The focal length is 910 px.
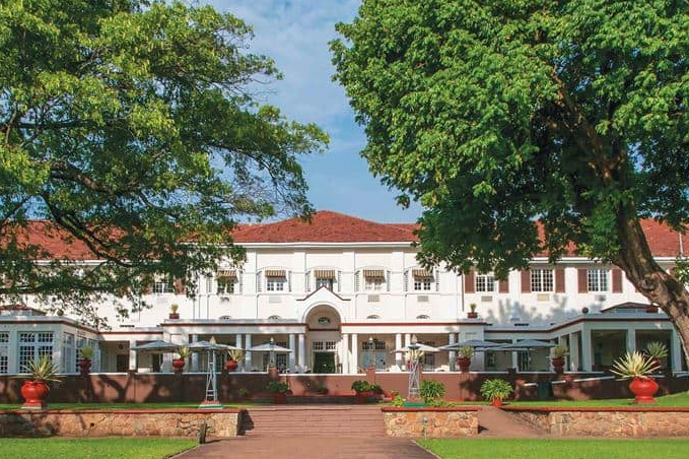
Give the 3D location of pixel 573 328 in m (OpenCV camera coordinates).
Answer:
(10.85, 4.68, 43.11)

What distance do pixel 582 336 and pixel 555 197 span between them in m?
19.1

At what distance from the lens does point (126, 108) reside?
65.3ft

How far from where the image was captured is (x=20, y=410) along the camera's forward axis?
72.6ft

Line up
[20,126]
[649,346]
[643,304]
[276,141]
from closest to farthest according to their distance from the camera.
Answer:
1. [20,126]
2. [276,141]
3. [649,346]
4. [643,304]

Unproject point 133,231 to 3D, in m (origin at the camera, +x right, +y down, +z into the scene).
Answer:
(-5.55, 0.04, 23.76)

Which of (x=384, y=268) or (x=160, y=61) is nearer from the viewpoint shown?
(x=160, y=61)

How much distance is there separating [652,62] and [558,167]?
5645 mm

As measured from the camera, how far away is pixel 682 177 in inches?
1001

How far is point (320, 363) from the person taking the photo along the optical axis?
4757cm

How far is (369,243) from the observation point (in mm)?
47531

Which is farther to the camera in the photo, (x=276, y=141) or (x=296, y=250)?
(x=296, y=250)

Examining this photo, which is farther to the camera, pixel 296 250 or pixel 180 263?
pixel 296 250

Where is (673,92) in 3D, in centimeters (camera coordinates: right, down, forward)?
(684, -284, 1895)

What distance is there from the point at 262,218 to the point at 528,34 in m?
8.23

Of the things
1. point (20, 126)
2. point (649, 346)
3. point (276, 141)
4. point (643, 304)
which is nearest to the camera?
point (20, 126)

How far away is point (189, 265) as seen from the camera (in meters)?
24.5

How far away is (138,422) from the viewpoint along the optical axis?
71.8 ft

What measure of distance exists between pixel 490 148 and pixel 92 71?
357 inches

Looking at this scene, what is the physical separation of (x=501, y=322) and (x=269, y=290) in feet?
40.4

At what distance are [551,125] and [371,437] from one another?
926cm

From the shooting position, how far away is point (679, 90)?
1945 centimetres

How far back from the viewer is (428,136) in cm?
2106
